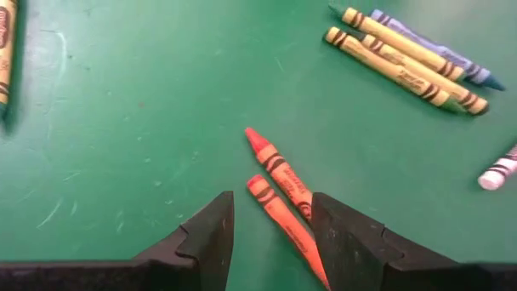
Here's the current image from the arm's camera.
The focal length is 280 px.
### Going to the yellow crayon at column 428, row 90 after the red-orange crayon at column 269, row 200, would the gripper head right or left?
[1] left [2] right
2

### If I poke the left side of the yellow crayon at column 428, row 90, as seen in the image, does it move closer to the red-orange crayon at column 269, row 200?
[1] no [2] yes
1

